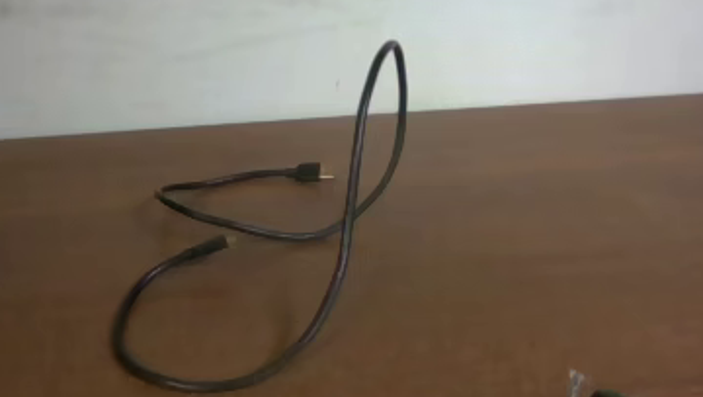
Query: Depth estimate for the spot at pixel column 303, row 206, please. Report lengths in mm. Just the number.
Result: 487
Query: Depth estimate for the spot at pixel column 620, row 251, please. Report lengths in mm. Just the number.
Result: 450
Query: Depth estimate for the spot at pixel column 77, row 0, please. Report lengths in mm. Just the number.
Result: 536
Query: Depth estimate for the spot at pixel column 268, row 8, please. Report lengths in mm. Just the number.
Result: 576
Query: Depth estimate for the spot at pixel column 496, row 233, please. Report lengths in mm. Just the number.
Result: 464
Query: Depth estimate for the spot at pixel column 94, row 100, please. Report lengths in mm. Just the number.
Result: 582
